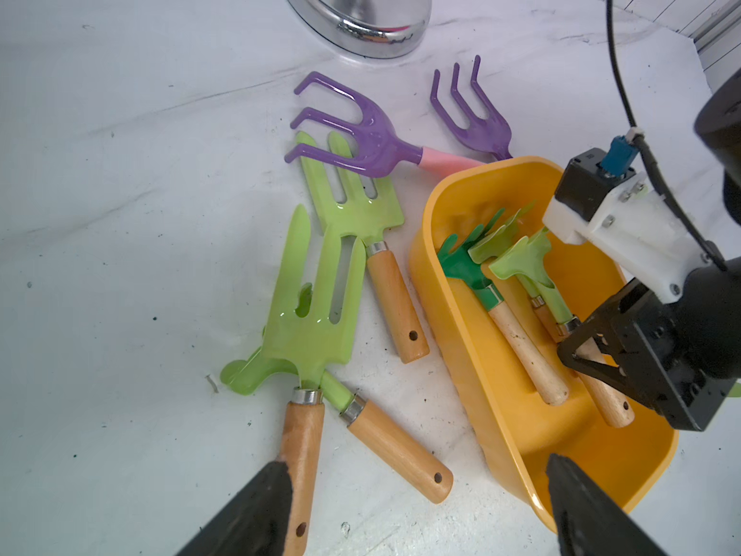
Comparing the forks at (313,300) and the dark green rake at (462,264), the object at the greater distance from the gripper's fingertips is the dark green rake.
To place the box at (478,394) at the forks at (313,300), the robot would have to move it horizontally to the left in the image.
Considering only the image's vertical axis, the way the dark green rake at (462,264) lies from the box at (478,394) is up.
